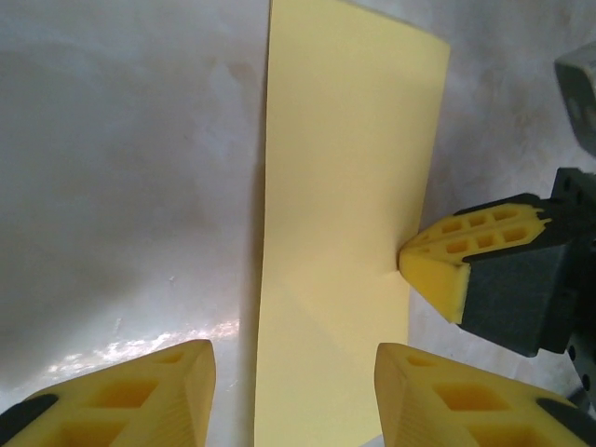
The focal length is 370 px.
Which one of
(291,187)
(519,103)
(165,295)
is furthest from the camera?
(519,103)

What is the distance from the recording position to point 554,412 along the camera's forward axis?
0.199ft

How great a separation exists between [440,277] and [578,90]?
3.51 inches

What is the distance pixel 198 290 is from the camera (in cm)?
12.6

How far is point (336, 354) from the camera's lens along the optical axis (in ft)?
0.559

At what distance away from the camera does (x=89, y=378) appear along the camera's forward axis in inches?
2.81

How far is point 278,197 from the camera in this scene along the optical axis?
13.9 centimetres

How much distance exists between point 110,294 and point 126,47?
7.1 centimetres

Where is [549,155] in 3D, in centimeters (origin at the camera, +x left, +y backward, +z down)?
(-20.0, -28.0, -5.5)

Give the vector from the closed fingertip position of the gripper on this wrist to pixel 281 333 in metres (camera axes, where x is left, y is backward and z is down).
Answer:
(0.005, -0.057, 0.010)

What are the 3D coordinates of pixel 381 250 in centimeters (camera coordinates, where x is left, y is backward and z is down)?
(-4.4, -17.9, 1.1)

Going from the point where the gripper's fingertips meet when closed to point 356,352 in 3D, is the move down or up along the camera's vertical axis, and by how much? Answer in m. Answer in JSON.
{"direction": "down", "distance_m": 0.027}

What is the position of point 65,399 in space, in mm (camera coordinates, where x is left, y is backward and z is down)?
(40, -64, 31)

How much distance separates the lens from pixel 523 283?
0.482ft

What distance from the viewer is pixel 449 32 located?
0.183m

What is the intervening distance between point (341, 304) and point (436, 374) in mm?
94

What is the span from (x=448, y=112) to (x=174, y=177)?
5.93 inches

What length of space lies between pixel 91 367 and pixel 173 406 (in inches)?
2.34

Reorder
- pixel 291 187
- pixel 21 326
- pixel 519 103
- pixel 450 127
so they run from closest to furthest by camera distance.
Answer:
pixel 21 326 → pixel 291 187 → pixel 450 127 → pixel 519 103

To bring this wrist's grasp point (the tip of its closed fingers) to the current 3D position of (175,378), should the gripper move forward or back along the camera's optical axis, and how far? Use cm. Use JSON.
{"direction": "back", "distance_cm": 2.3}

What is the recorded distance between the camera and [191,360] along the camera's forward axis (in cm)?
7.9

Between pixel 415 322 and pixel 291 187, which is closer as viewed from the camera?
pixel 291 187

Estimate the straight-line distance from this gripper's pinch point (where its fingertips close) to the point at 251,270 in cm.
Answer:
5.0

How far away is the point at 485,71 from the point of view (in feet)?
0.683

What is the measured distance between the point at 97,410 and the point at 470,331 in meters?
0.155

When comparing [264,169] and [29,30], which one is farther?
[264,169]

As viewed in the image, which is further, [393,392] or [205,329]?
[205,329]
